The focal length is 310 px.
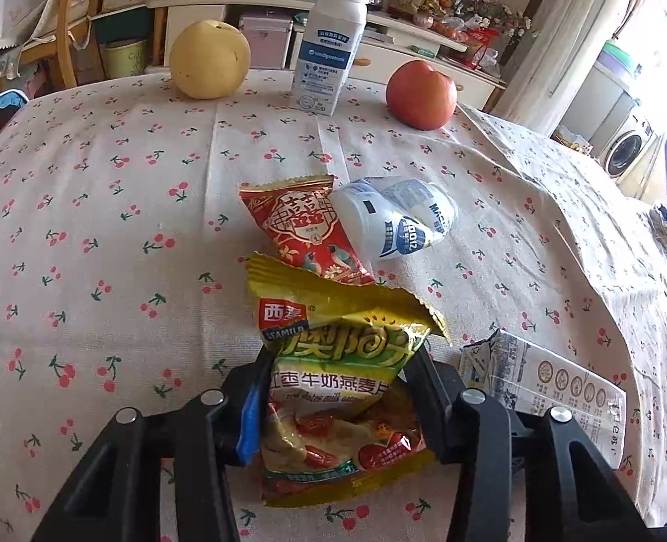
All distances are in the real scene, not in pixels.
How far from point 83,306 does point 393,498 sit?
0.562ft

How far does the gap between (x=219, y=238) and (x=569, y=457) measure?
0.571 feet

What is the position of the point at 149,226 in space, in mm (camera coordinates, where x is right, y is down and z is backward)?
(-105, -24, -150)

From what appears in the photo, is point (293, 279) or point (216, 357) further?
point (216, 357)

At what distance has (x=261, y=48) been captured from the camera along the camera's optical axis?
955 millimetres

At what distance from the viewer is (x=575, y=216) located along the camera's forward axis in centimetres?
29.6

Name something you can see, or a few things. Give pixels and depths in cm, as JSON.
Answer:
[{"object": "yellow snack bag", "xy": [343, 374], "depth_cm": 9.4}]

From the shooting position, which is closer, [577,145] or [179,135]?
[179,135]

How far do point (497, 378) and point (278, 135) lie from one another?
22.3cm

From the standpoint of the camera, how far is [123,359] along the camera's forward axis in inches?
4.29

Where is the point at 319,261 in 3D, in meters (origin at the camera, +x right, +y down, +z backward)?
(-0.006, -0.004, -0.139)

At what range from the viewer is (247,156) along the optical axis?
0.20m

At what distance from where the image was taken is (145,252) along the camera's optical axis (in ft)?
0.46

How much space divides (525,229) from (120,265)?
309mm

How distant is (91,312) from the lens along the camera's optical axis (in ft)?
0.38

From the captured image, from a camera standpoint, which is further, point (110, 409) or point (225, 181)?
point (225, 181)

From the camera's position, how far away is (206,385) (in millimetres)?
115

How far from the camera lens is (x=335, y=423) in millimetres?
92
